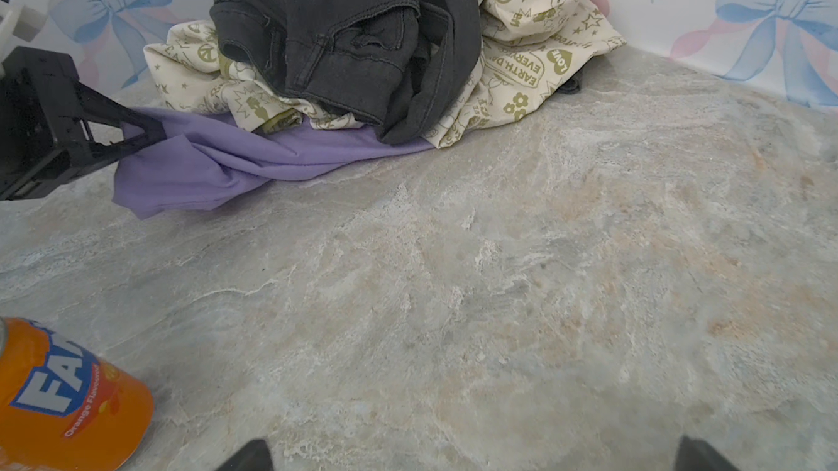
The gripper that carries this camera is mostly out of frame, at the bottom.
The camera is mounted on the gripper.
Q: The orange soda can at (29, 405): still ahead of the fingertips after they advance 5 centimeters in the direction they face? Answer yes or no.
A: yes
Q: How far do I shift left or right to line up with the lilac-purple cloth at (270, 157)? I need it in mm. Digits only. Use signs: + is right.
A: -194
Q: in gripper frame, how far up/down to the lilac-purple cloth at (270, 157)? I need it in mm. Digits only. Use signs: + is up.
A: -45
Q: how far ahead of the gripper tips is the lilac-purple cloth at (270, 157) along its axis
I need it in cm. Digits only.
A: 33
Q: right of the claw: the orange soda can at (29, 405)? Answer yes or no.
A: no
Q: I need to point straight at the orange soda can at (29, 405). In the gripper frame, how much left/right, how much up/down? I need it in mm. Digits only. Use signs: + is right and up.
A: [-230, -92]
